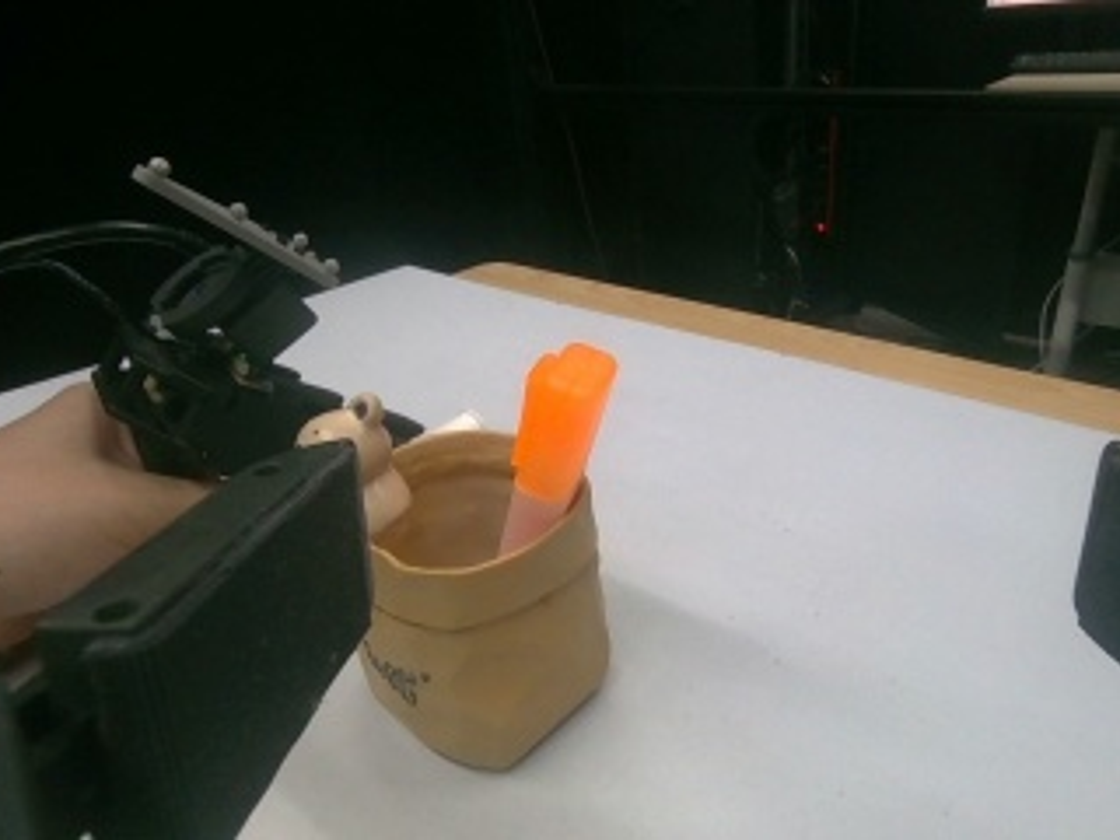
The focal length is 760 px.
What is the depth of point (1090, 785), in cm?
21.0
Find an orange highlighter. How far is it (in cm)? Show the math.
Pixel: (568, 386)
Edge pixels: (514, 440), (587, 463)
Span in pixels = √((587 − 514)² + (463 − 440)²) = 77 px
True span ≈ 2.0 cm
Distance = focal length × true span / span in pixels = 760 × 2.0 / 77 = 19.7 cm
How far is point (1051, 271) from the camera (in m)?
1.674
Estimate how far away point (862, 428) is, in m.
0.397
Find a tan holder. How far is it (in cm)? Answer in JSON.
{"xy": [484, 652], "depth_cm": 20.2}
